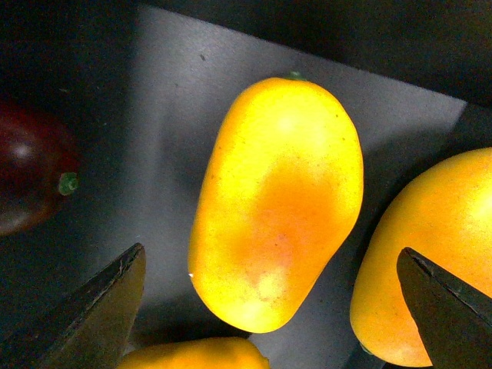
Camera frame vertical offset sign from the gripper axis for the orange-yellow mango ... Up
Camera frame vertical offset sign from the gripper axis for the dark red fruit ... Up
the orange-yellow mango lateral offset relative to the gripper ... Right by 0.3cm
